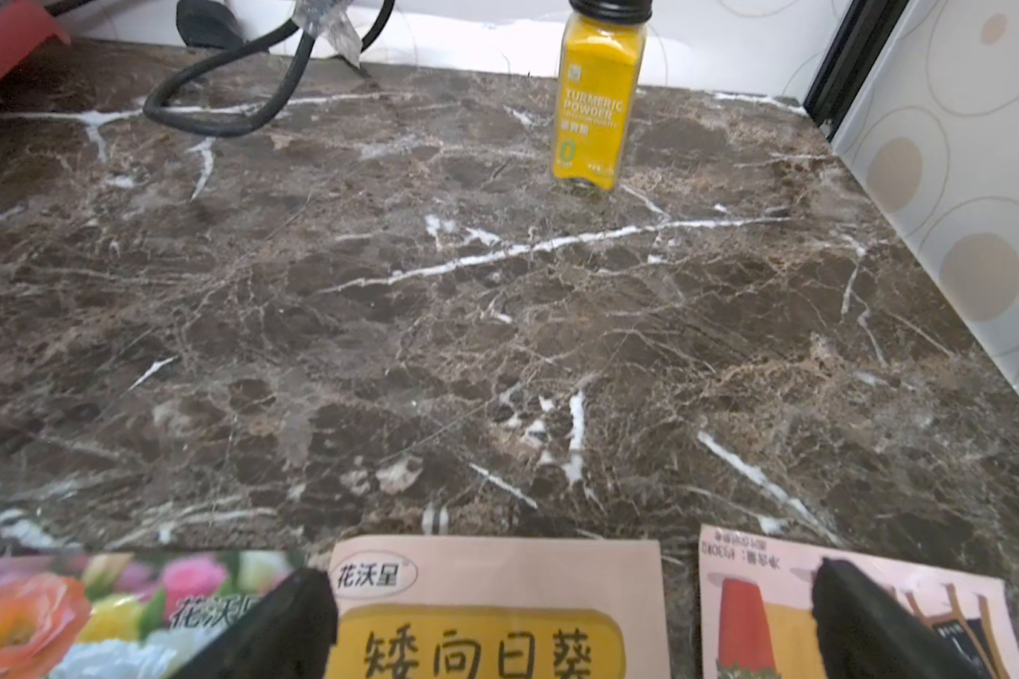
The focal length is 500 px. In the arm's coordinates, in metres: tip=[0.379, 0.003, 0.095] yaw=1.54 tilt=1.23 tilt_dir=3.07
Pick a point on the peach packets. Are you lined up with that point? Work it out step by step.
Peach packets: pixel (493, 634)
Where the gripper would land, going straight down: (540, 676)
Offset right in the picture ~ -0.015 m
Offset up in the picture ~ 0.009 m
Picture right, in the arm's axes = (cos(yaw), sin(yaw)) = (cos(1.54), sin(1.54)) = (0.031, 1.000)
Picture up, in the arm's axes = (-sin(yaw), cos(yaw)) = (-1.000, 0.031)
Move = offset right * picture right + offset up * picture up = -0.015 * (0.031, 1.000) + 0.009 * (-1.000, 0.031) = (-0.009, -0.015) m
New position = tip + move = (0.379, 0.003) + (-0.009, -0.015) = (0.370, -0.012) m
Distance to move = sqrt((-0.009)**2 + (-0.015)**2) = 0.017 m
Lined up (within 0.02 m)? 0.017 < 0.02, so yes
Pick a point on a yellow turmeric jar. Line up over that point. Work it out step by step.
Yellow turmeric jar: pixel (598, 86)
Where the gripper would land, going straight down: (540, 676)
Offset right in the picture ~ 0.014 m
Offset up in the picture ~ 0.233 m
Picture right, in the arm's axes = (cos(yaw), sin(yaw)) = (cos(1.54), sin(1.54)) = (0.031, 1.000)
Picture up, in the arm's axes = (-sin(yaw), cos(yaw)) = (-1.000, 0.031)
Move = offset right * picture right + offset up * picture up = 0.014 * (0.031, 1.000) + 0.233 * (-1.000, 0.031) = (-0.233, 0.021) m
New position = tip + move = (0.379, 0.003) + (-0.233, 0.021) = (0.146, 0.024) m
Distance to move = sqrt((-0.233)**2 + 0.021**2) = 0.234 m
Lined up before moving (within 0.02 m)? 0.234 >= 0.02, so no
